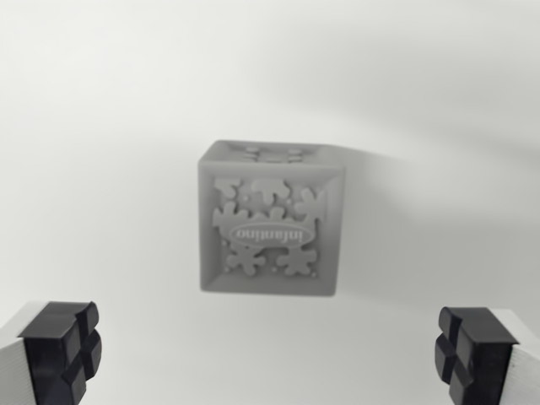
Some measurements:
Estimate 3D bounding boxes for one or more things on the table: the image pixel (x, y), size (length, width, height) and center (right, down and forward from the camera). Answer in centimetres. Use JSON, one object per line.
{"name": "gray toy block", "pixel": [270, 214], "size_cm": [5.5, 5.3, 5.0], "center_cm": [0.1, 0.4, 18.6]}

